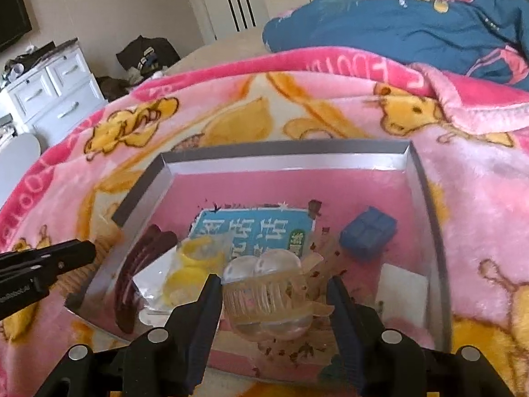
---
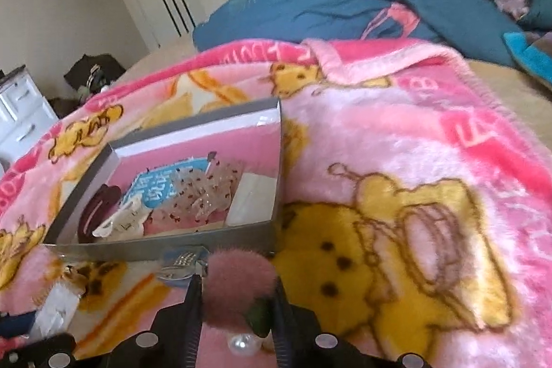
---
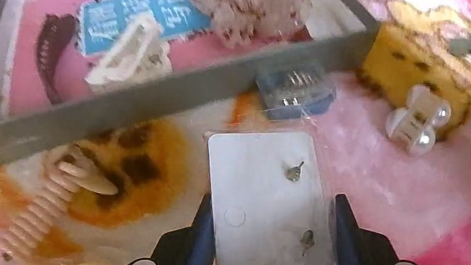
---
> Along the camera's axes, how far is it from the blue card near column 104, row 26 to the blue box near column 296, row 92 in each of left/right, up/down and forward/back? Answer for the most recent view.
Right by 0.158 m, down by 0.063 m, back by 0.040 m.
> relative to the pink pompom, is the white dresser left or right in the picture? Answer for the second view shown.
Left.
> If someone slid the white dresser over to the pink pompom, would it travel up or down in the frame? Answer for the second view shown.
Down.
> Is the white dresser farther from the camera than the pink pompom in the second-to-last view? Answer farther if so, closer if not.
Farther.
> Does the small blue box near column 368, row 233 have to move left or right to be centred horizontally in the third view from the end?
Left.
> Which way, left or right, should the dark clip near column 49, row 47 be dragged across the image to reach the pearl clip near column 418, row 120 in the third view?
Right.
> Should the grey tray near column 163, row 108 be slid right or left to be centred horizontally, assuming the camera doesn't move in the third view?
Right.
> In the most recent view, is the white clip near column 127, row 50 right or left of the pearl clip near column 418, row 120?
Left.
